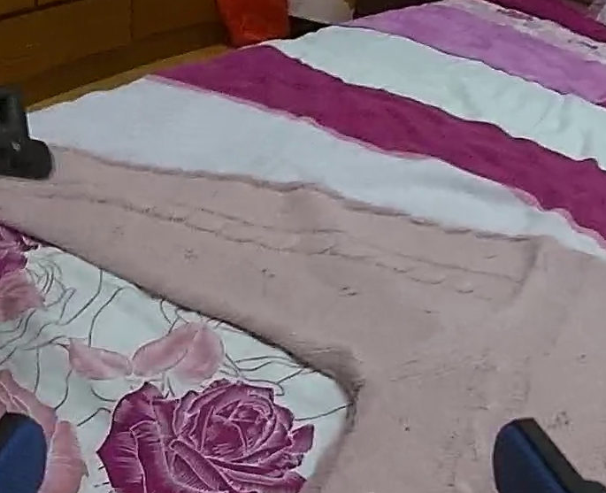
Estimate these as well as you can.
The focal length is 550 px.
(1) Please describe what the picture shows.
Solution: A pale pink knitted garment lies spread on a bed covering with floral and striped patterns in white, purple and magenta, with a gripper's dark tips visible at the edges.
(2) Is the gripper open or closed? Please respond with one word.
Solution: Open
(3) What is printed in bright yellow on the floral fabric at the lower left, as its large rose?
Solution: The large rose printed on that fabric is purple-magenta, not bright yellow.
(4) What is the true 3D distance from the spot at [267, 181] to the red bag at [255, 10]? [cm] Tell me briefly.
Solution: It's about 210.2 cm.
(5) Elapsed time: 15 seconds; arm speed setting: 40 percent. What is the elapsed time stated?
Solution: 15 seconds
